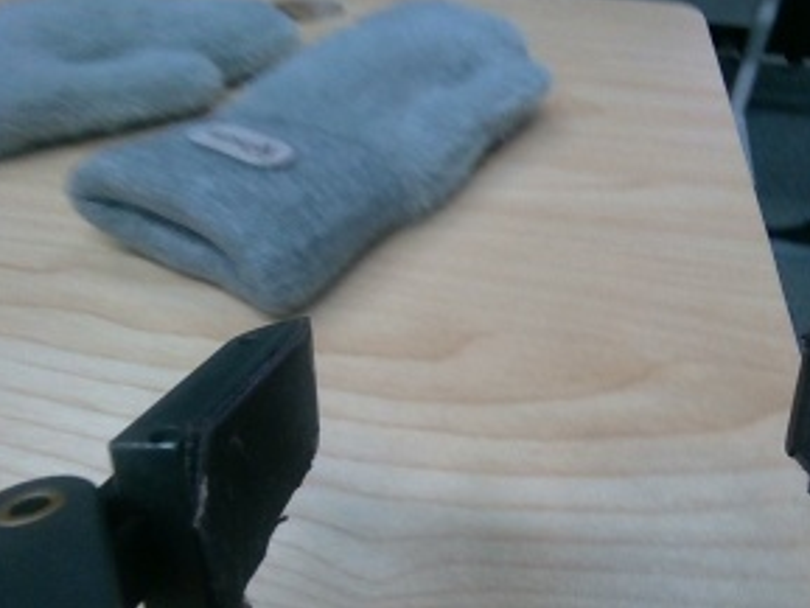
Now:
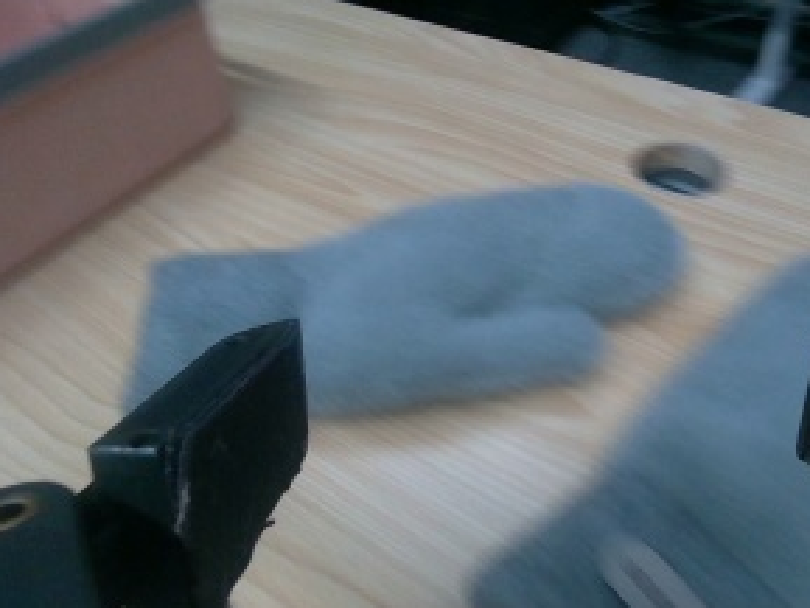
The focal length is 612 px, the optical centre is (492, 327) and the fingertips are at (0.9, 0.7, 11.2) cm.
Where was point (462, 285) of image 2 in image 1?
[72, 38]
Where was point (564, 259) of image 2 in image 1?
[177, 25]
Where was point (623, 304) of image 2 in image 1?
[235, 54]
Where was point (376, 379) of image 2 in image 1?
out of view
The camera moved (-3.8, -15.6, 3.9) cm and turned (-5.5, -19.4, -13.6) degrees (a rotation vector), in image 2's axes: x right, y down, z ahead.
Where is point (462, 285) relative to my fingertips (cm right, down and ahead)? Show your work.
Same point in image 1: (72, 38)
Lens distortion: small
Corrected for the turn = (72, 38) rotated by (5.5, 19.4, 13.6) degrees = (387, -53)
Parallax in y = -53 - 285 = -338 px
Pixels from centre = -53 - 327 = -380 px
Depth = (focal length * move down - pixels from centre * move ahead) / parallax = (612 * (-15.6) - (-380) * 3.9) / (-338) = (-9547.2 - (-1482)) / (-338) = -8065.2 / (-338) = 23.9 cm
Right of the camera = (x - centre x) * depth / focal length = (462 - 492) * 23.9 / 612 = -1.2 cm
Down from the camera = (y - centre y) * depth / focal length = (285 - 327) * 23.9 / 612 = -1.6 cm
Offset = (right, down, depth) - fingertips = (-1.2, -1.6, 23.9) - (0.9, 0.7, 11.2) = (-2.1, -2.3, 12.7) cm
Between the fingers? no
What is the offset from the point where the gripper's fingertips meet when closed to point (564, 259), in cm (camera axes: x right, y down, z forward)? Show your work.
Same point in image 1: (177, 25)
Lens distortion: small
Corrected for the turn = (177, 25) rotated by (5.5, 19.4, 13.6) degrees = (477, -61)
Parallax in y = -61 - 259 = -320 px
Pixels from centre = -61 - 327 = -388 px
Depth = (focal length * move down - pixels from centre * move ahead) / parallax = (612 * (-15.6) - (-388) * 3.9) / (-320) = (-9547.2 - (-1513.2)) / (-320) = -8034 / (-320) = 25.1 cm
Right of the camera = (x - centre x) * depth / focal length = (564 - 492) * 25.1 / 612 = 3.0 cm
Down from the camera = (y - centre y) * depth / focal length = (259 - 327) * 25.1 / 612 = -2.8 cm
Offset = (right, down, depth) - fingertips = (3.0, -2.8, 25.1) - (0.9, 0.7, 11.2) = (2.1, -3.5, 13.9) cm
Between the fingers? no
